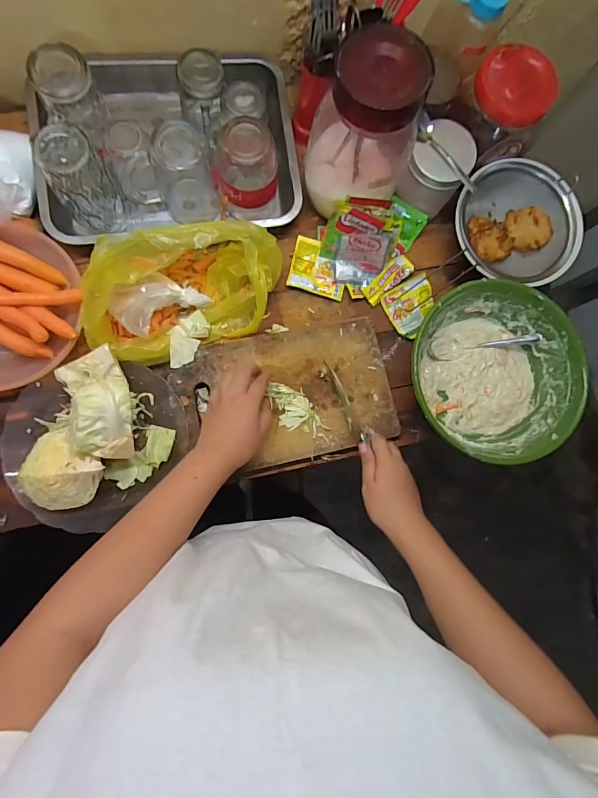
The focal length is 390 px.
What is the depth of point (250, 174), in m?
0.50
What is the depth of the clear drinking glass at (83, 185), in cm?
49.9
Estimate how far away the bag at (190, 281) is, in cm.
50.7
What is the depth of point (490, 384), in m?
0.52
